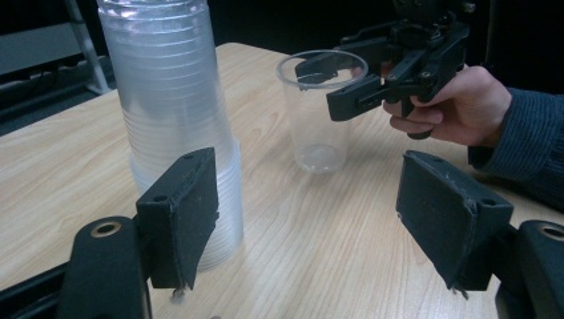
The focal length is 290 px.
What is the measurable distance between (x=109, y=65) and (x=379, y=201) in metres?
2.149

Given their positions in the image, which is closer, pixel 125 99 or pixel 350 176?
pixel 125 99

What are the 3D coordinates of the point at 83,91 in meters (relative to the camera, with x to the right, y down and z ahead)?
(-1.125, -0.388, 1.628)

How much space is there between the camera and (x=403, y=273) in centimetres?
22.9

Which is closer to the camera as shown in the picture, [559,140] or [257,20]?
[559,140]

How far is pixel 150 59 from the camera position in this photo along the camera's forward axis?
0.446 feet

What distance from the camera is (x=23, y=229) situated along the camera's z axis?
24.5 centimetres

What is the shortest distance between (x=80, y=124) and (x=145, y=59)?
0.310 metres

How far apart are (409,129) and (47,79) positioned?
2.076 metres

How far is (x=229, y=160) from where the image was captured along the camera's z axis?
18.8 cm

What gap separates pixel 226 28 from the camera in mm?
1115

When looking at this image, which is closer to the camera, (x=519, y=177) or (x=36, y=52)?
(x=519, y=177)

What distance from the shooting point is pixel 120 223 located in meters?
0.067

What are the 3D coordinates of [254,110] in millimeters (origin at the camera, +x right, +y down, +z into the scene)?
(-38, -70, 421)

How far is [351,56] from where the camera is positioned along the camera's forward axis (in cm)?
24.6

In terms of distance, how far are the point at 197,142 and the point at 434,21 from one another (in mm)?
202

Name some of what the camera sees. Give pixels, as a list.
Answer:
- single clear cup [319,112]

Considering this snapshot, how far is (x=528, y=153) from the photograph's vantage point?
263 millimetres
